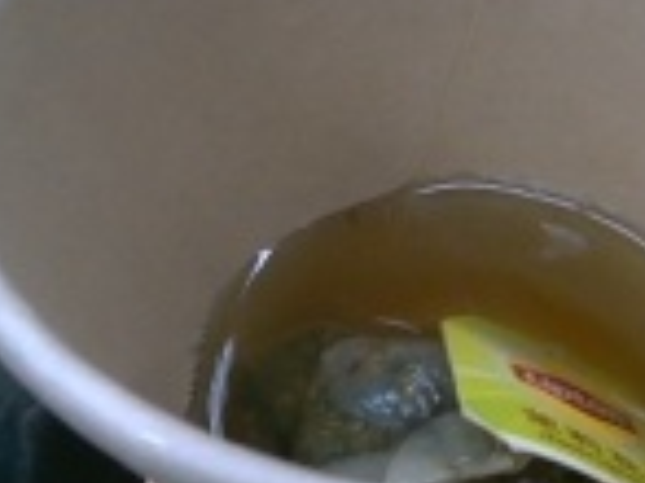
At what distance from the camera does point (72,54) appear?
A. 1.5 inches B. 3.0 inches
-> B
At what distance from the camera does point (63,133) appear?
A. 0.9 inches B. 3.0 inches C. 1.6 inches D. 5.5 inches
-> B
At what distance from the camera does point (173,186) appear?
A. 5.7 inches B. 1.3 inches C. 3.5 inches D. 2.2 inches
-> C
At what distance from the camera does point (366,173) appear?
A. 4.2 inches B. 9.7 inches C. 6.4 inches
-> A
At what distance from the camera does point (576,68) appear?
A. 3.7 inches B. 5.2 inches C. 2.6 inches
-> A
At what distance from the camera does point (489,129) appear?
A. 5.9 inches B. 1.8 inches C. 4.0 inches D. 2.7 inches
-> C
